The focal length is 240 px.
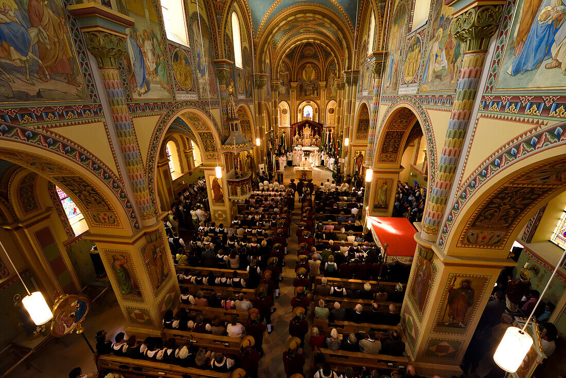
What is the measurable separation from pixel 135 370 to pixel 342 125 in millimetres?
21885

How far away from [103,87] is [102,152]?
55.7 inches

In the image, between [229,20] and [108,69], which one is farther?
[229,20]

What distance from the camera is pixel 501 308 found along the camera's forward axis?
252 inches

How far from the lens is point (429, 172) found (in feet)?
18.7

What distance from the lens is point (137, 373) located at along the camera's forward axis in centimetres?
579

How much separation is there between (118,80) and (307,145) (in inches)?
1116

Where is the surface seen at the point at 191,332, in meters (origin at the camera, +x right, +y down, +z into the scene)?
(-2.54, 3.98, 6.62)

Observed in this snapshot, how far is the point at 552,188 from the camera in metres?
3.98

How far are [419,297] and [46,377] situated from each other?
33.2ft

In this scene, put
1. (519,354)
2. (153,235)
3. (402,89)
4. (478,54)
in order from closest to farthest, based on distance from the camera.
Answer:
(519,354) → (478,54) → (153,235) → (402,89)

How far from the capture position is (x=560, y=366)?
18.5ft

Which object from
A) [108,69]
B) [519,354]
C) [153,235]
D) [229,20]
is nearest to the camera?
[519,354]

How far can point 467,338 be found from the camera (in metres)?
5.81

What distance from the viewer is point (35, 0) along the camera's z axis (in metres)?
4.05

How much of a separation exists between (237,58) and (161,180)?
865 centimetres

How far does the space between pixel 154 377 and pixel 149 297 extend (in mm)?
1927

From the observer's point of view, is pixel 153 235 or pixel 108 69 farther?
pixel 153 235

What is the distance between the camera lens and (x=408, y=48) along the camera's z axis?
772 cm

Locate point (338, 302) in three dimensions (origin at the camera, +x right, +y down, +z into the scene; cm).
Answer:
(174, 356, 754)

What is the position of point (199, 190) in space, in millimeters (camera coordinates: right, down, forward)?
(-5747, 88, 16438)

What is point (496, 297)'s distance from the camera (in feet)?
22.2
